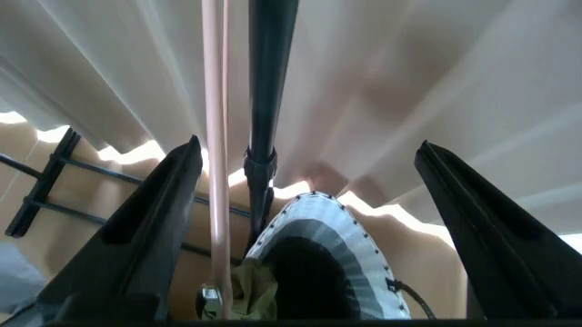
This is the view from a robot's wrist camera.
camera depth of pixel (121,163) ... 102.3 centimetres
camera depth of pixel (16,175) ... 97.6 centimetres
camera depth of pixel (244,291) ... 49.4 centimetres
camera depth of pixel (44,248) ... 93.8 centimetres
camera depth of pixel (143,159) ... 103.2 centimetres
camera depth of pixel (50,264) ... 92.8 centimetres
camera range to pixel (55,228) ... 95.6 centimetres
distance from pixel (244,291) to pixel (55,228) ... 82.8 centimetres
